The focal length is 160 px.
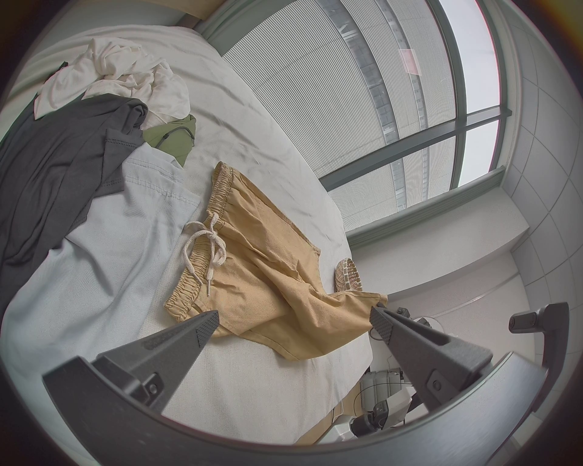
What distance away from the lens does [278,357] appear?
271mm

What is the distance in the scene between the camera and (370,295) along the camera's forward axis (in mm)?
323

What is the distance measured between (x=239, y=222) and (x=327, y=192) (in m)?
1.38

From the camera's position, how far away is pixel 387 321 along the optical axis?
0.07 metres

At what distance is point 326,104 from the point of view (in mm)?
944

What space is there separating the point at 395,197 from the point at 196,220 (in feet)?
6.49

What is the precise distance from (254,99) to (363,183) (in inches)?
48.09

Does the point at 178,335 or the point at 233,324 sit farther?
the point at 233,324

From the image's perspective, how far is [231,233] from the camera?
0.25 metres

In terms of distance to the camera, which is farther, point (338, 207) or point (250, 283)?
point (338, 207)

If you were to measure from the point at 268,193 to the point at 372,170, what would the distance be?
1251mm

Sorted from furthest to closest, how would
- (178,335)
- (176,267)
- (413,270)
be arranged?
(413,270)
(176,267)
(178,335)

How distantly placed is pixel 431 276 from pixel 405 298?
757 mm

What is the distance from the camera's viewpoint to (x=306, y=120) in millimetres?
1044

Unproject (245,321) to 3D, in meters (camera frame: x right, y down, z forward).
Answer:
(-0.066, 0.129, 0.207)

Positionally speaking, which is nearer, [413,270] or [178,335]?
[178,335]

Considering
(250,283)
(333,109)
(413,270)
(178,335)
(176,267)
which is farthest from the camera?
(413,270)

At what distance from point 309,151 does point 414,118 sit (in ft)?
3.38

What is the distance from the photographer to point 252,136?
51.1 centimetres

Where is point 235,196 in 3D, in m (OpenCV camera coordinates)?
(-0.100, -0.066, 0.269)

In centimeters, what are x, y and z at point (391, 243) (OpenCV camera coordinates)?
(135.4, 13.6, 189.9)

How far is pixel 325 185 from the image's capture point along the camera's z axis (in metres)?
1.47

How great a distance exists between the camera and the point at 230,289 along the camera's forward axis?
0.21 m
